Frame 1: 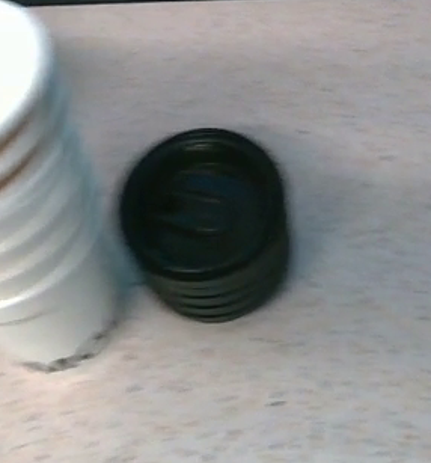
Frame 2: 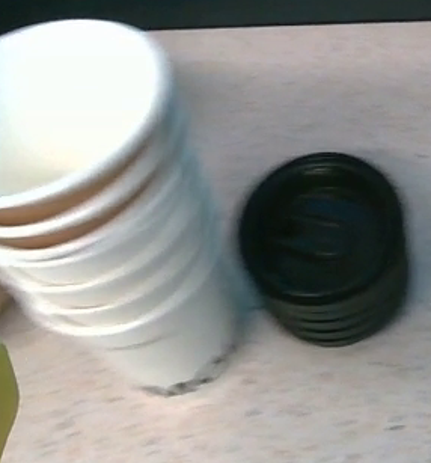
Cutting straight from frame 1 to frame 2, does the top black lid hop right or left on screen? right
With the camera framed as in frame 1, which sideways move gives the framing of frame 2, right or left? left
